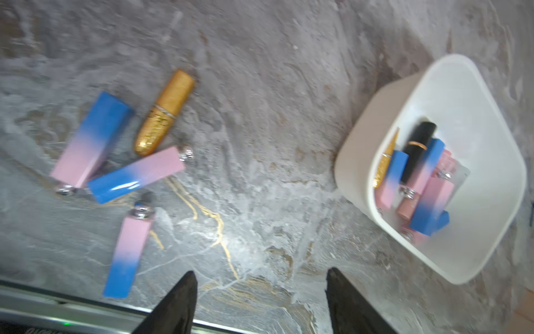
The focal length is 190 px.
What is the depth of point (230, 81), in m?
0.174
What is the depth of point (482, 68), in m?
0.268
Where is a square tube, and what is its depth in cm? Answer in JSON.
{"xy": [128, 251], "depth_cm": 15.6}
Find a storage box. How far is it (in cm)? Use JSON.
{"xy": [477, 95], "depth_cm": 19.0}
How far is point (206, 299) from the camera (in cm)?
20.4
